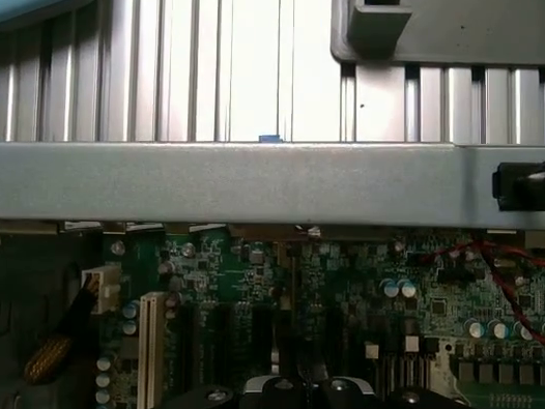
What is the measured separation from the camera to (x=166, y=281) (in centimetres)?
23.6

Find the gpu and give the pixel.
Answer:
(289,332)

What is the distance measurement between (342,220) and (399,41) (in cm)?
20.4

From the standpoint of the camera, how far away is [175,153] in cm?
8.3

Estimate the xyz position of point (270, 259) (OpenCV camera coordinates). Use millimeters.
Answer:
(-1, 31, 233)

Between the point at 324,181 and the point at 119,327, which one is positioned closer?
the point at 324,181

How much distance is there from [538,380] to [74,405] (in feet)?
0.828

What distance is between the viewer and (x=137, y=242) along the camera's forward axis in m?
0.238

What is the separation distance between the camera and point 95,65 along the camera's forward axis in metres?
0.260

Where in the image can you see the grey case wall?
[249,182]

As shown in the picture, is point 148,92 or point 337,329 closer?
point 337,329

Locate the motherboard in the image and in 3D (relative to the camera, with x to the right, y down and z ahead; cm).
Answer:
(436, 307), at (9.1, 5.7, 22.5)

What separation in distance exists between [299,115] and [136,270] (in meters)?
0.136

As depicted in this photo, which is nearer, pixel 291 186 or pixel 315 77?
pixel 291 186

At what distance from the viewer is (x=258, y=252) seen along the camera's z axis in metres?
0.232

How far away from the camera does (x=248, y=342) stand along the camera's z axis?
23.2 cm

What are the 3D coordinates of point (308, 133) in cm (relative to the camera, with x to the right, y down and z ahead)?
(2.2, -4.4, 25.1)

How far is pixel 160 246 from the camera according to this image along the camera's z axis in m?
0.237

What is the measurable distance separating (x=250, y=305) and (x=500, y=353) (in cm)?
13.9

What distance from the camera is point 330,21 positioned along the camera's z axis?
0.833ft
